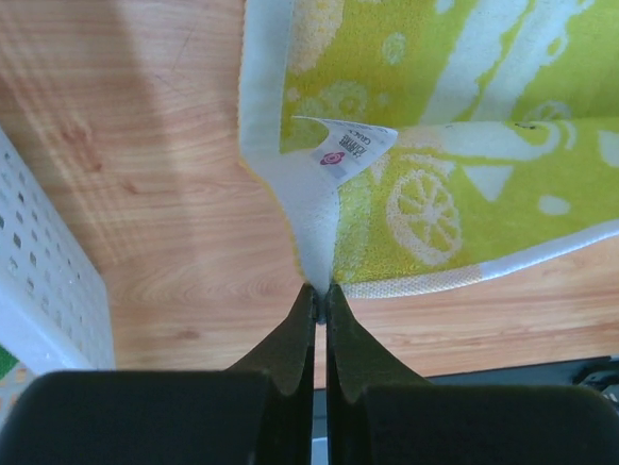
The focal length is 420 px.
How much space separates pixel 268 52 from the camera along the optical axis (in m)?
0.176

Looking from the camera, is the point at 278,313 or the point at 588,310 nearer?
the point at 278,313

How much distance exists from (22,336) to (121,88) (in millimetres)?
109

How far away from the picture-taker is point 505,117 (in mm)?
207

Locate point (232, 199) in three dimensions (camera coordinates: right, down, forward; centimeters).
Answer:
(-4.2, -1.8, 23.1)

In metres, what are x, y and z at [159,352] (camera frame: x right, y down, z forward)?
(-0.119, 0.095, 0.332)

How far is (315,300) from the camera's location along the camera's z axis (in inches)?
4.93

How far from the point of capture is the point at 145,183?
217mm

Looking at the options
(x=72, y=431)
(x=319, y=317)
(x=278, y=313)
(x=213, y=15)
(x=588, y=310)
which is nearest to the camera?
(x=72, y=431)

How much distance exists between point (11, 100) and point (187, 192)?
3.29 inches

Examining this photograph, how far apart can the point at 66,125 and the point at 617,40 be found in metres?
0.254

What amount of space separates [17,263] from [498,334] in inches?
14.65

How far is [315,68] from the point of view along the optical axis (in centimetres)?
18.3

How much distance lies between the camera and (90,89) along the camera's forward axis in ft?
0.591

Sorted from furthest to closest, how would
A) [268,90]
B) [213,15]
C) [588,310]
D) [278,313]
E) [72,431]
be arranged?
[588,310], [278,313], [268,90], [213,15], [72,431]

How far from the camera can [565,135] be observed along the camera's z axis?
0.204m

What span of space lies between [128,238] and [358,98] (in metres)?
0.152

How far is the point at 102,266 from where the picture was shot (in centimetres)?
25.7

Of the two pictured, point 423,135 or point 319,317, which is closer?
point 319,317

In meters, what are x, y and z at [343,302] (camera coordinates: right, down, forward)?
(0.010, 0.020, 0.121)

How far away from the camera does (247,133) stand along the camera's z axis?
0.198 m

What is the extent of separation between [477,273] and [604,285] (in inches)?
10.47

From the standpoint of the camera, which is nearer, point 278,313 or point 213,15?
point 213,15
